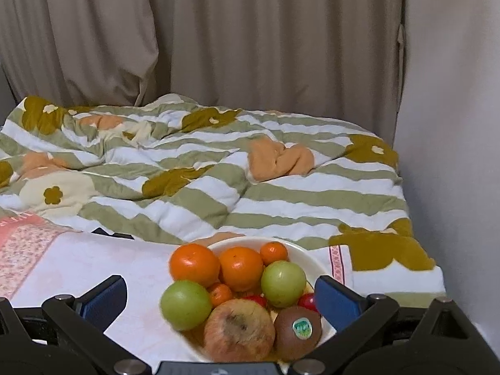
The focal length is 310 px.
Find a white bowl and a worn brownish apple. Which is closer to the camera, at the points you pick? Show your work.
White bowl: at (305, 260), depth ≈ 38.8 cm
Worn brownish apple: at (239, 330), depth ≈ 27.7 cm
Compare the depths: 27.7 < 38.8
Answer: worn brownish apple
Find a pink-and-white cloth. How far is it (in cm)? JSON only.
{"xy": [100, 258], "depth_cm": 44.4}
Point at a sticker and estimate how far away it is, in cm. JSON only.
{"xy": [298, 329], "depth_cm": 29.2}
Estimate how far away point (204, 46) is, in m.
1.292
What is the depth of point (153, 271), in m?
0.423
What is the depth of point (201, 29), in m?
1.228
